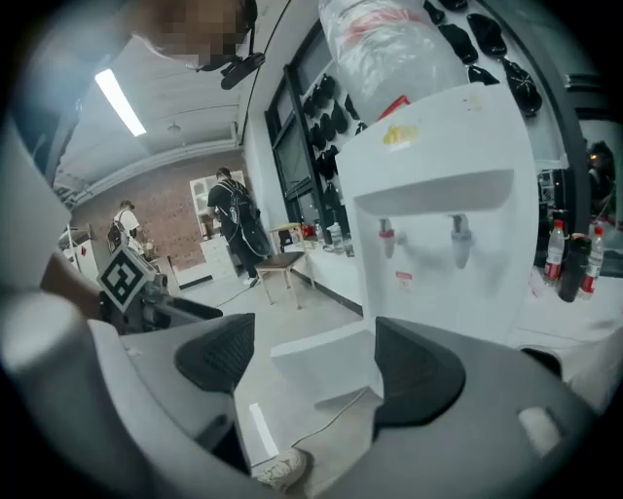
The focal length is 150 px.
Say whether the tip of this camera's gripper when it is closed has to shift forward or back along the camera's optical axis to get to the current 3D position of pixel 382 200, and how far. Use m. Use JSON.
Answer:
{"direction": "forward", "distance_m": 0.123}

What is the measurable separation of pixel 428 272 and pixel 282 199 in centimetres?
220.0

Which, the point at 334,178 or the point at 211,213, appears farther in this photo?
the point at 211,213

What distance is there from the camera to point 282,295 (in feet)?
4.790

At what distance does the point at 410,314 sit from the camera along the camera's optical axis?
259 millimetres

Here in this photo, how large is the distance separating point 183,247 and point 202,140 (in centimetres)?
215.8

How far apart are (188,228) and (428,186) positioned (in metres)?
3.354

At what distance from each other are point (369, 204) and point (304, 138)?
4.596 feet

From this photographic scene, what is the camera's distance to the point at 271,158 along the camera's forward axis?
6.572 ft

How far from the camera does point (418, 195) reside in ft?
0.585

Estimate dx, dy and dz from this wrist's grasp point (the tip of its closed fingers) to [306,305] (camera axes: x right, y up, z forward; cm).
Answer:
(-7.2, -47.2, 110.0)

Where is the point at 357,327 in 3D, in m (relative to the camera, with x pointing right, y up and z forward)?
(0.121, -0.238, 0.377)

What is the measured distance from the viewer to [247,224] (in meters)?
1.713

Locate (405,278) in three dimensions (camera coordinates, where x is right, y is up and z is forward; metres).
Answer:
(0.176, -0.066, 0.256)

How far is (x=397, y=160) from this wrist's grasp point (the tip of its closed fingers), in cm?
22.1

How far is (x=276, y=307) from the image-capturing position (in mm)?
1267

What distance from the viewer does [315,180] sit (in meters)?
1.338

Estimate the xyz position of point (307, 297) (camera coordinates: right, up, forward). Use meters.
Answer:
(-0.077, -0.497, 1.325)

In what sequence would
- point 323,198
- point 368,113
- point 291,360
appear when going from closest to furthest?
1. point 291,360
2. point 368,113
3. point 323,198

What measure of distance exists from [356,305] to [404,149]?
97.3 centimetres

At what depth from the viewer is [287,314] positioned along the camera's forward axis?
1140mm

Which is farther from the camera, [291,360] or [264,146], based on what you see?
[264,146]

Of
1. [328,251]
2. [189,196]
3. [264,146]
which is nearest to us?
[328,251]

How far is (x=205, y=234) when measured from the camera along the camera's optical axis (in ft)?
7.558

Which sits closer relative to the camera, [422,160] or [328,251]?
[422,160]

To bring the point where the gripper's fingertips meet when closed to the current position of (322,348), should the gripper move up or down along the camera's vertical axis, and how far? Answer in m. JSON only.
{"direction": "down", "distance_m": 0.233}

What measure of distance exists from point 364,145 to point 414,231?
165 millimetres
